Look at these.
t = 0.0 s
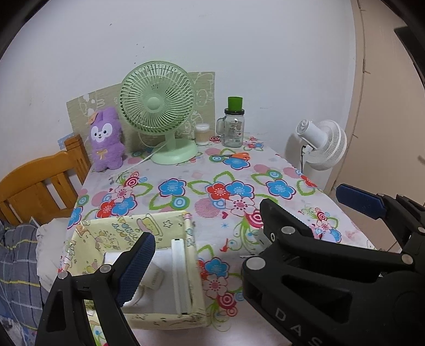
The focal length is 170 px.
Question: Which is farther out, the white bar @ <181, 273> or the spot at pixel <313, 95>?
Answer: the spot at pixel <313, 95>

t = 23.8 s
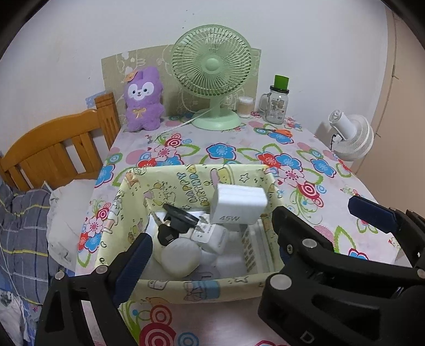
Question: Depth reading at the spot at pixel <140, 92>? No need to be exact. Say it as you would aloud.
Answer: four hundred sixty-one millimetres

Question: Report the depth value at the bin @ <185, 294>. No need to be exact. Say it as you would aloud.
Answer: one hundred three millimetres

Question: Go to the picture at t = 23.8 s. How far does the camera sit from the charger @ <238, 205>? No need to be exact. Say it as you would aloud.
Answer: one hundred seventy-two millimetres

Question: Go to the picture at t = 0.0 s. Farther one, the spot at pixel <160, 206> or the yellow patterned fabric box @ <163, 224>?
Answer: the spot at pixel <160, 206>

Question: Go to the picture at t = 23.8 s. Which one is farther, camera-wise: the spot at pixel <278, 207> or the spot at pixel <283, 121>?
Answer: the spot at pixel <283, 121>

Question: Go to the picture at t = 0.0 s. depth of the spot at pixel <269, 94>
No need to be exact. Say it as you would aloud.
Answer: seven hundred three millimetres

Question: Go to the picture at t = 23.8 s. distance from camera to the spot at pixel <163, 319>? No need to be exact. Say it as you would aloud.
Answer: one hundred forty-five millimetres

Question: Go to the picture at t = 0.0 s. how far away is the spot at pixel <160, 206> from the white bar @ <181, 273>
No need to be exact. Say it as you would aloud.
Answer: two hundred four millimetres

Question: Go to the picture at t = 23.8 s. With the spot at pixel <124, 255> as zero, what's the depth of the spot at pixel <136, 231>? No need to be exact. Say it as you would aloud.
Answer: one hundred twenty-one millimetres

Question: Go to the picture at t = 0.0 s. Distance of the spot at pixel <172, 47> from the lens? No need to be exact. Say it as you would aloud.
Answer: four hundred seventy-six millimetres

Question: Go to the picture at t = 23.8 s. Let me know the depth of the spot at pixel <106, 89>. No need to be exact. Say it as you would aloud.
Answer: four hundred seventy-eight millimetres

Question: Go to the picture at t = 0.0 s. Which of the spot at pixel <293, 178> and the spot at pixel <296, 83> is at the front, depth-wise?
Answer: the spot at pixel <293, 178>

